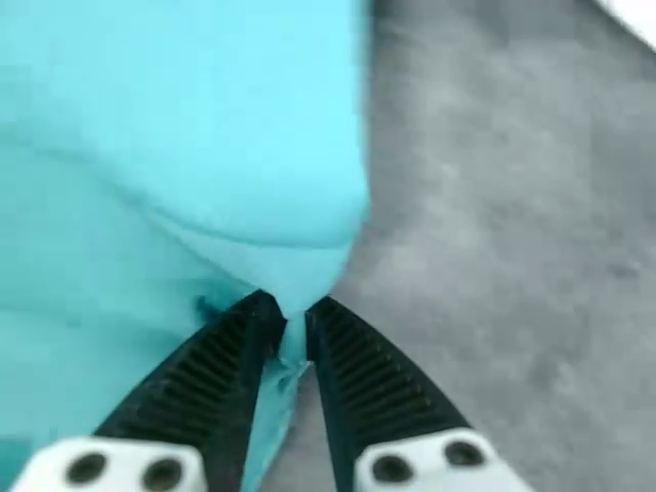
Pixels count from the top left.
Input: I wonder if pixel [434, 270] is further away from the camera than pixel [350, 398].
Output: Yes
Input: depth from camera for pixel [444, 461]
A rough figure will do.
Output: Roughly 8 cm from the viewpoint.
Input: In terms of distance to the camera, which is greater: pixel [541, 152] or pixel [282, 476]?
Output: It would be pixel [282, 476].
